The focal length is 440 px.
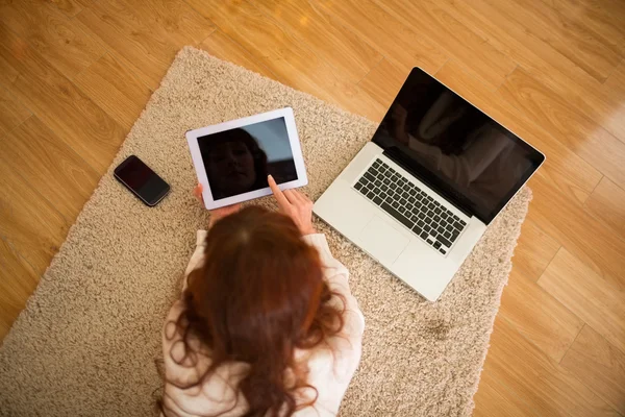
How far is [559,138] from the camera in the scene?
133 centimetres

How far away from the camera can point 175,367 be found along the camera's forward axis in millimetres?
776

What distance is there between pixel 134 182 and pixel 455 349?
98 centimetres

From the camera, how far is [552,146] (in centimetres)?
133

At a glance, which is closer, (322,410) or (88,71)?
(322,410)

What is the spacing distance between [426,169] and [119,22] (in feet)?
3.38

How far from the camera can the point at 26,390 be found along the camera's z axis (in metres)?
1.10

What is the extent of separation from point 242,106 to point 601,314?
1162mm

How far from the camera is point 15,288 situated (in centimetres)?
117

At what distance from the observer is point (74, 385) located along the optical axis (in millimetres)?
1111

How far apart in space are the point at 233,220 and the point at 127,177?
24.5 inches

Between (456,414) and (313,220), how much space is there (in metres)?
0.62

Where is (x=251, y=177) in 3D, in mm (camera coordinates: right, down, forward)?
(-150, -75, 1085)

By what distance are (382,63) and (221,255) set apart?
92cm

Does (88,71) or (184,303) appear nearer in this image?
(184,303)

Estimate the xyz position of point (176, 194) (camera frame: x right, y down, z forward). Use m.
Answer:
(-0.38, -0.04, 1.23)

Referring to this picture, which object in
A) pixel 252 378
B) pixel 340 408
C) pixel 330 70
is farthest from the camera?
pixel 330 70

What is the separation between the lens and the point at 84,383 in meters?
1.11

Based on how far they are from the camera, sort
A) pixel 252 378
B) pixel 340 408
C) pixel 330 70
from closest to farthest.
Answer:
pixel 252 378
pixel 340 408
pixel 330 70

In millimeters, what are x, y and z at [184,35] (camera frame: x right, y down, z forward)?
(-392, -530, 1358)

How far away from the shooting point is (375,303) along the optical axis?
118 cm

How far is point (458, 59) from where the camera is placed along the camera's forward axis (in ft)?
4.53

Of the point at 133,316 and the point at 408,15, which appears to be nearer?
the point at 133,316
